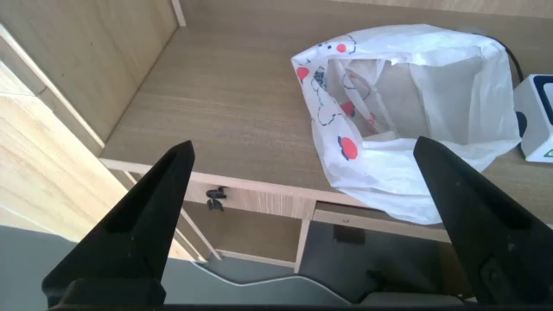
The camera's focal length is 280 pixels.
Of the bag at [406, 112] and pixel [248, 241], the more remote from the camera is pixel [248, 241].
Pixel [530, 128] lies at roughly 39.1 cm from the camera.
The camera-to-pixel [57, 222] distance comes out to 78.8 cm.
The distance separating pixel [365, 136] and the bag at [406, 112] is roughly 9.4 cm.
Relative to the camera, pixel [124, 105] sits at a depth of 45.8 cm.
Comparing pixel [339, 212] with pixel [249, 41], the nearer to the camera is pixel [339, 212].
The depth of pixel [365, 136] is 41.3 cm.
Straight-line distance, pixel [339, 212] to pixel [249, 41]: 36.8 cm.
